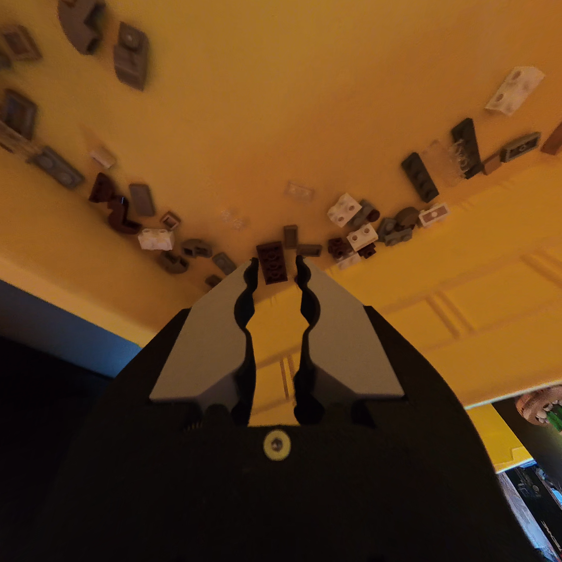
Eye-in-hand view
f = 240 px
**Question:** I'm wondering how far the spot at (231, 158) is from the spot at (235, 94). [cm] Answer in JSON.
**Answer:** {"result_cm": 2.5}

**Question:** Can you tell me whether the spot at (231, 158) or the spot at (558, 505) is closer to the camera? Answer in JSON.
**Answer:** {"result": "spot at (231, 158)"}

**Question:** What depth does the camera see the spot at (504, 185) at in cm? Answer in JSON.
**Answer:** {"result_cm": 14.0}

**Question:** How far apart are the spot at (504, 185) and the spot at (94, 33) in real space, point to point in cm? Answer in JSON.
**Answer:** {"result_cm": 20.6}

